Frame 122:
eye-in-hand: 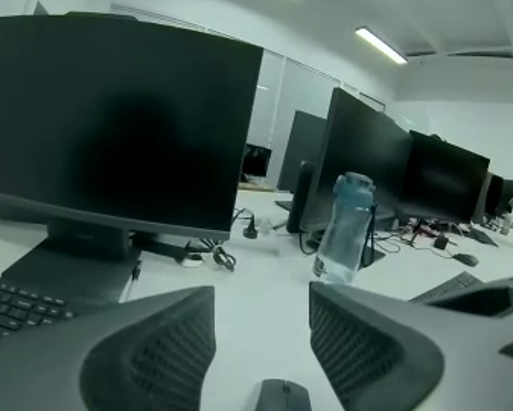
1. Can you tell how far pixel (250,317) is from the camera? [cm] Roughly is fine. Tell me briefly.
From the lens, pixel (250,317) is about 38 cm away.
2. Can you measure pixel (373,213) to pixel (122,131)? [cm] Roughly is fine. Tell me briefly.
In the real scene, pixel (373,213) and pixel (122,131) are separated by 46 cm, point to point.
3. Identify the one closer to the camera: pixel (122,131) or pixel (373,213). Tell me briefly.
In the depth comparison of pixel (122,131) and pixel (373,213), the closer one is pixel (122,131).
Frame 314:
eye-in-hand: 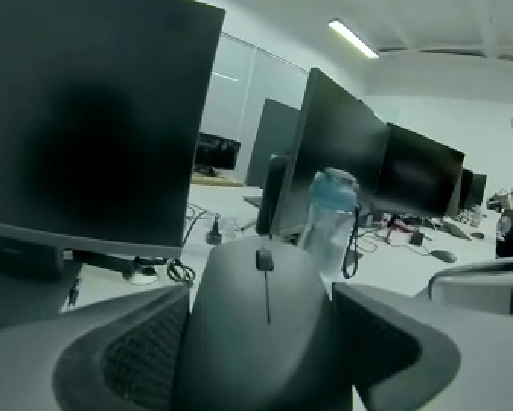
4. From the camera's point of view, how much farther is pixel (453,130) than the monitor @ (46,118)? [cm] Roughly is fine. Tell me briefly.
With the monitor @ (46,118) set to zero depth, pixel (453,130) sits at 287 cm.
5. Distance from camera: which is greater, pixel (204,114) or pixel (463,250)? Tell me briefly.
Of pixel (204,114) and pixel (463,250), the one sitting further away is pixel (204,114).
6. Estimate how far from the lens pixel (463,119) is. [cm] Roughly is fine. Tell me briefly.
Pixel (463,119) appears at a camera distance of 291 cm.
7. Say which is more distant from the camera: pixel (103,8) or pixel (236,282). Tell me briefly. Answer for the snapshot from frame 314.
From the camera's viewpoint, the farther of pixel (103,8) and pixel (236,282) is pixel (103,8).
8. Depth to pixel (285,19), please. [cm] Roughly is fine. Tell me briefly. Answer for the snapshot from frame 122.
The estimated depth of pixel (285,19) from the camera is 263 cm.
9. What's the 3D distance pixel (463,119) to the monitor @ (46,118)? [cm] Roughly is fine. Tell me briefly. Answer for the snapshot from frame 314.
distance from pixel (463,119) to the monitor @ (46,118) is roughly 478 cm
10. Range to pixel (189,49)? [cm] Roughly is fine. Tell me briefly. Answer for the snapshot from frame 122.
Measured from the camera, pixel (189,49) is 29 cm away.
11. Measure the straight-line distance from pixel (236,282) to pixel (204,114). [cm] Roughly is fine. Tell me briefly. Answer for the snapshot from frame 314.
Pixel (204,114) lies at a distance from pixel (236,282) of about 288 cm.
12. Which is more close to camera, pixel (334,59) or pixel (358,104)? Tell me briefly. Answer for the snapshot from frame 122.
Checking pixel (334,59) against pixel (358,104), the one with less depth is pixel (358,104).
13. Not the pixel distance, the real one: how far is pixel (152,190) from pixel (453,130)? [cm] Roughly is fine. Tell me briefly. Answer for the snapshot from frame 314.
Pixel (453,130) lies at a distance from pixel (152,190) of about 461 cm.
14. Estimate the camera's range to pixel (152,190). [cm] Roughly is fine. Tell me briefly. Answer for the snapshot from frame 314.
From where the picture was taken, pixel (152,190) is about 25 cm away.
